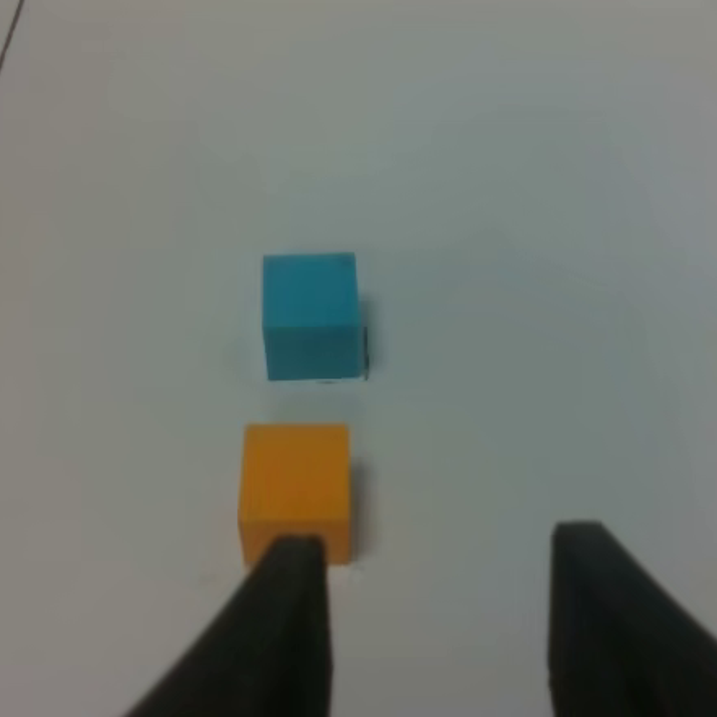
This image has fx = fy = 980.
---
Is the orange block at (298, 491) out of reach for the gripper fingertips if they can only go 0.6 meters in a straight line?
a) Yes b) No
b

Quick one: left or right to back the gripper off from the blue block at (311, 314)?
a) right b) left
a

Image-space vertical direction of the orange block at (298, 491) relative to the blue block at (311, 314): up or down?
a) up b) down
b

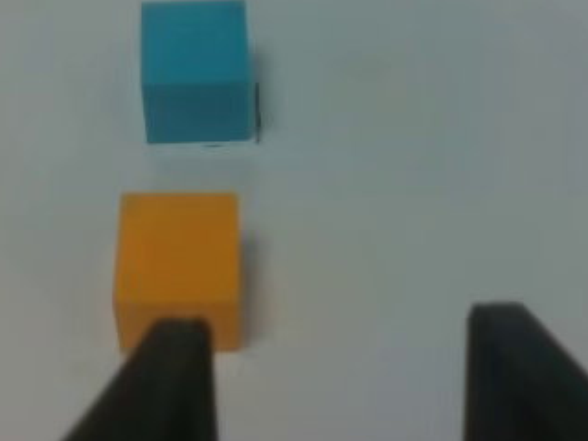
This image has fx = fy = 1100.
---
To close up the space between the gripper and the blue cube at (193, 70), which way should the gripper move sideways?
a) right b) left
b

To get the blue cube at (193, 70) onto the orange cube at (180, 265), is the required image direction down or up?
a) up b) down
b

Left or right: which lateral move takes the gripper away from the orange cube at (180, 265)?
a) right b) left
a

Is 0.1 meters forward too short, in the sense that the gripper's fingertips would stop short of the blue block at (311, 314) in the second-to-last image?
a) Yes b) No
a

